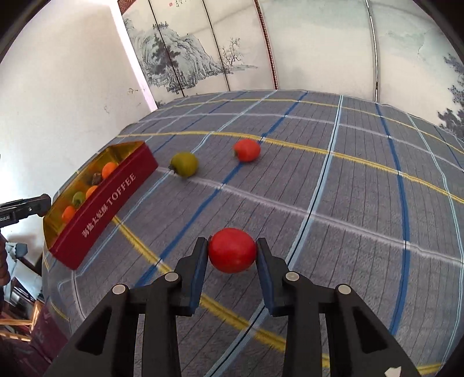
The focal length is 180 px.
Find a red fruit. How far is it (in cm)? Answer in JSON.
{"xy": [232, 250], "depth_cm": 10.6}
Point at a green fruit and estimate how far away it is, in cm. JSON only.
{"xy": [185, 163], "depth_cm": 22.4}
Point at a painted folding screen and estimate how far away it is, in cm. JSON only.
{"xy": [203, 52], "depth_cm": 95.5}
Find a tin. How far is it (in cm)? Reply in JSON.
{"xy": [110, 200], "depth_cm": 21.5}
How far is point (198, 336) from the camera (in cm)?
10.1
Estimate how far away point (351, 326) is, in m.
0.04
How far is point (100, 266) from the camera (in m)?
0.16
